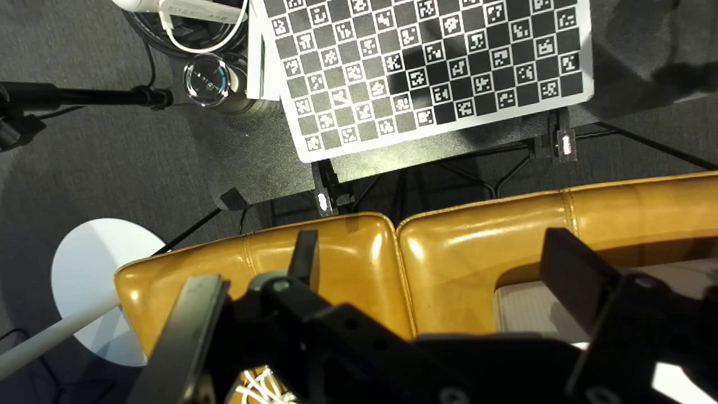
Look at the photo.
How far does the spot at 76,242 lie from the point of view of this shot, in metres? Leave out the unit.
1.524
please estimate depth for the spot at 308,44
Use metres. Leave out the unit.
0.414
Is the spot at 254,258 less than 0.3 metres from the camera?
Nope.
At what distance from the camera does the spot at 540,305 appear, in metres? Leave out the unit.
0.463
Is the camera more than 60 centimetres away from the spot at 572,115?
Nope.
